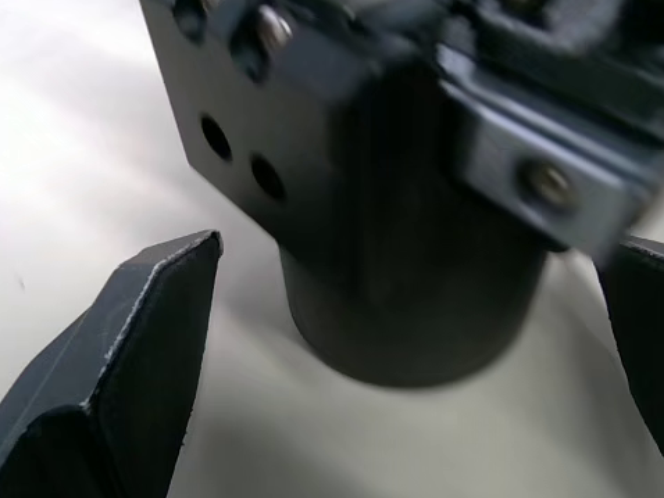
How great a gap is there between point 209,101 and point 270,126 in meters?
0.01

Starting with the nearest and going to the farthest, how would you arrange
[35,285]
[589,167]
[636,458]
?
[589,167] → [636,458] → [35,285]

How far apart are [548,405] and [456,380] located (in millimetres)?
16

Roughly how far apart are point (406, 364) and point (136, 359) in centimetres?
4.4

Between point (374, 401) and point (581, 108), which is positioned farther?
point (374, 401)

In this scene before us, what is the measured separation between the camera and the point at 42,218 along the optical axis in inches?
5.05

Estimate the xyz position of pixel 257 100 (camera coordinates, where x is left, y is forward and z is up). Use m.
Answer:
(0.008, 0.061, 0.016)

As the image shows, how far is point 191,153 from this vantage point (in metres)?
0.08

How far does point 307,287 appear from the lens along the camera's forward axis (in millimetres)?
92

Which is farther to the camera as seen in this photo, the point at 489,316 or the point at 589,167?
the point at 489,316

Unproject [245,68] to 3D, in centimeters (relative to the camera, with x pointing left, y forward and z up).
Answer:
(0.9, 6.0, 2.0)

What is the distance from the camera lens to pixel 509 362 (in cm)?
10.0

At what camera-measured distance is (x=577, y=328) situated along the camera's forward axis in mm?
103

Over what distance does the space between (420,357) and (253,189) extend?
0.134ft

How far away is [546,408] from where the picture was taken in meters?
0.09

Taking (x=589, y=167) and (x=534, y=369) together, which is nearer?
(x=589, y=167)

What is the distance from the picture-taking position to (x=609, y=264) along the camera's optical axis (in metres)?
0.09

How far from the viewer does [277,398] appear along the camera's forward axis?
99 millimetres

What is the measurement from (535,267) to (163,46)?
6.5 centimetres

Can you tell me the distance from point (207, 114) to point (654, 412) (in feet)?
0.25

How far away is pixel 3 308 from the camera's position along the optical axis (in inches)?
4.46

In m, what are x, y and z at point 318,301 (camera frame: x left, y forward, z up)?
(0.002, 0.091, -0.009)

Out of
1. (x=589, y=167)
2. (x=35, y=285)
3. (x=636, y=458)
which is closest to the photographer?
(x=589, y=167)
